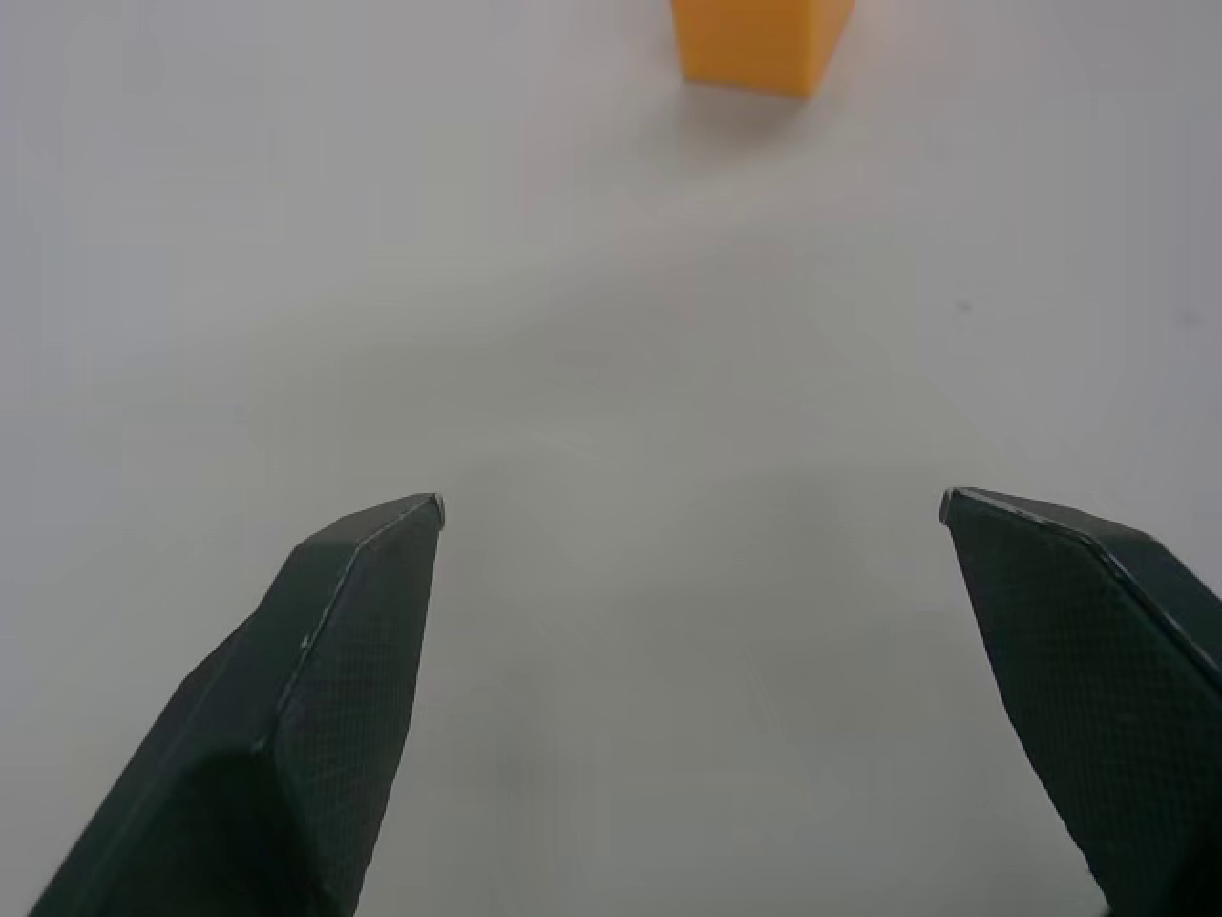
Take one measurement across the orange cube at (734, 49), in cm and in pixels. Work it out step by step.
Real size: about 3.2 cm
Edge pixels: (678, 49), (833, 49)
Apparent size = 833 - 678 = 155 px
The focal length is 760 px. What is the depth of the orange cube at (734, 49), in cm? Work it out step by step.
Depth = focal length * real size / apparent size = 760 * 3.2 / 155 = 15.7 cm
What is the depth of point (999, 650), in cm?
8.7
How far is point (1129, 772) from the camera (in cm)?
6.5
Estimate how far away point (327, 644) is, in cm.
6.4
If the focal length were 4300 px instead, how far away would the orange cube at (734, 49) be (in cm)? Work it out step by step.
Depth = focal length * real size / apparent size = 4300 * 3.2 / 155 = 88.8 cm
